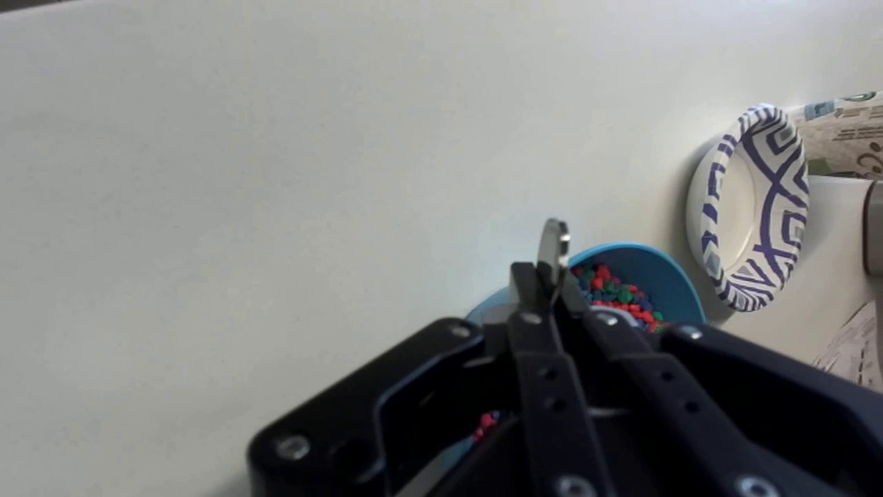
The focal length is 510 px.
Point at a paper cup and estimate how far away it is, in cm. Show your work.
Pixel: (846, 134)
Edges: (834, 99), (834, 175)
Size in the image = 175 − 99 = 76 px
True size ≈ 6.2 cm
Distance = focal length × true size / size in the image = 510 × 6.2 / 76 = 41.6 cm
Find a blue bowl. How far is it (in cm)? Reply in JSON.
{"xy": [669, 284], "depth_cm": 26.3}
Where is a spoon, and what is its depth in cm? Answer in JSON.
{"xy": [554, 248], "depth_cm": 15.0}
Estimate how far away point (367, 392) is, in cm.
9.9
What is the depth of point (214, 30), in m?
0.19
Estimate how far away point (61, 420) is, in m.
0.17
